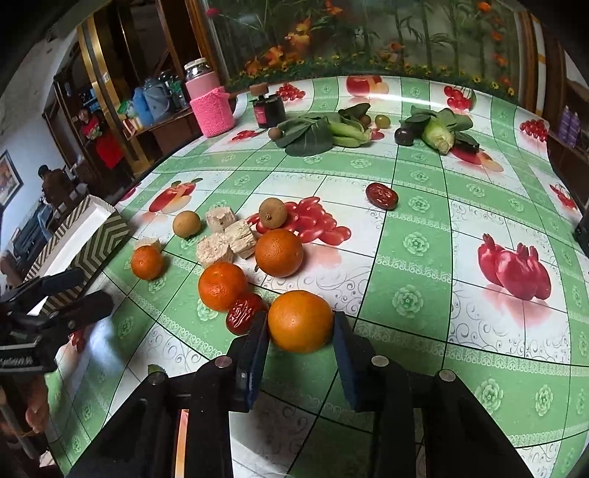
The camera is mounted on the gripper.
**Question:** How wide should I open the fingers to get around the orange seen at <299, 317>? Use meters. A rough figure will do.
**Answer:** 0.03 meters

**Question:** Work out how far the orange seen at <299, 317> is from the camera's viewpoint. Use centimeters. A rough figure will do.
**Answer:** 10 centimeters

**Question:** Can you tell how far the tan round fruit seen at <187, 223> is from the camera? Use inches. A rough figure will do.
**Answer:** 8 inches

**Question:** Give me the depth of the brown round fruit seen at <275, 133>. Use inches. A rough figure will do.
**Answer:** 12 inches

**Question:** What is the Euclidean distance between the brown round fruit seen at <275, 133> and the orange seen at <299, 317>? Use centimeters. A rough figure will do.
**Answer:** 30 centimeters

